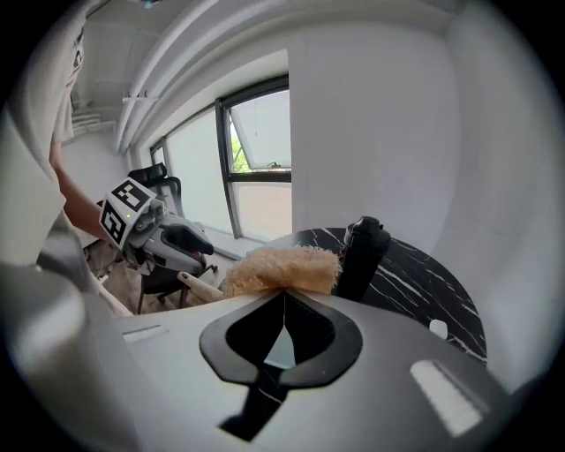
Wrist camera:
> Find a tan scrubber and give the pixel.
(282,267)
